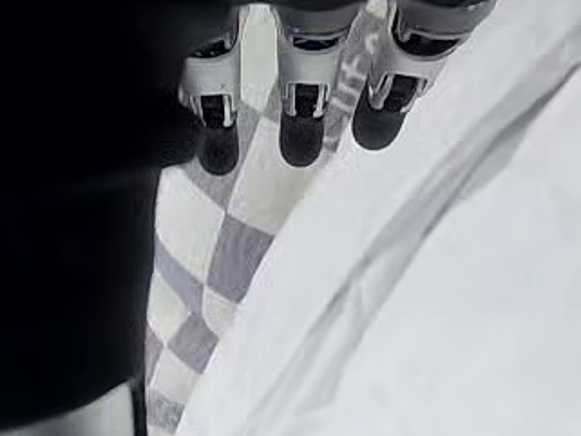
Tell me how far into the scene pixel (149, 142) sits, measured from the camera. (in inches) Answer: 2.1in
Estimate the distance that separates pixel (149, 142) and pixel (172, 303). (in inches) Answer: 32.1in
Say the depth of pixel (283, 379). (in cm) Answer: 45.3cm
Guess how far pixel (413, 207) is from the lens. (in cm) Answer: 35.1cm
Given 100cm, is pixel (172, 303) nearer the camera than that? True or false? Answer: True
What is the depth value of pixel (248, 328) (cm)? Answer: 56.4cm
